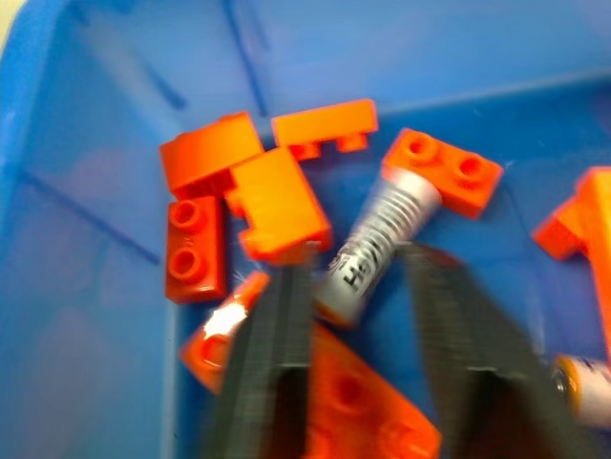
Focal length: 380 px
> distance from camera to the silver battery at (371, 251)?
0.110 m
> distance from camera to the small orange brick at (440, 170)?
0.121 m
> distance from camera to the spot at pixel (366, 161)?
0.135 m
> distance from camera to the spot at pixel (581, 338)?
0.108 m
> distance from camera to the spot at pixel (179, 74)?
0.121 m
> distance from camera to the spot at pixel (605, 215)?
0.096 m
